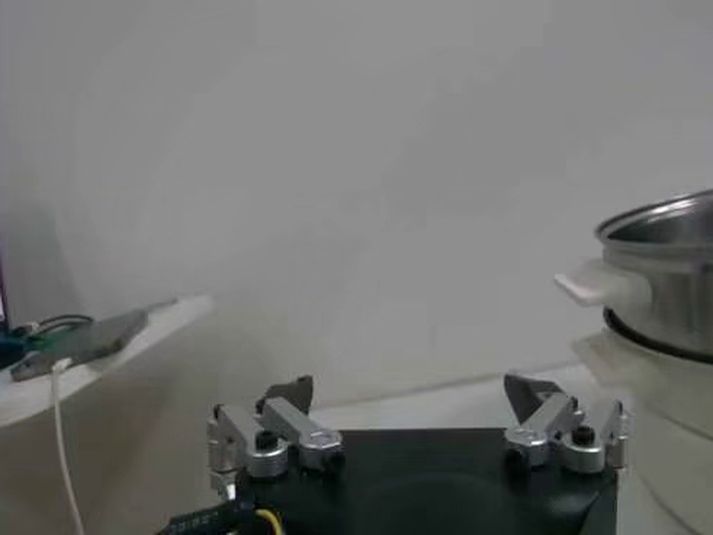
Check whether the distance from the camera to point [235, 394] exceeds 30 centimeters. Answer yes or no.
yes
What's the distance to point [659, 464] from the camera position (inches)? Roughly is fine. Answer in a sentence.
The camera sees point [659, 464] at a depth of 13 inches.
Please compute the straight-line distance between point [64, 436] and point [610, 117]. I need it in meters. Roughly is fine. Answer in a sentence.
The segment joining point [64, 436] and point [610, 117] has a length of 0.98 meters.
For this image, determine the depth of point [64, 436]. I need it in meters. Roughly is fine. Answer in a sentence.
The range from the camera to point [64, 436] is 0.83 meters.
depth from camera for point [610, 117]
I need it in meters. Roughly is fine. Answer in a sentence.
Along the camera's viewing axis, point [610, 117] is 0.59 meters out.
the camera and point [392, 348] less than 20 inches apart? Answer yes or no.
no
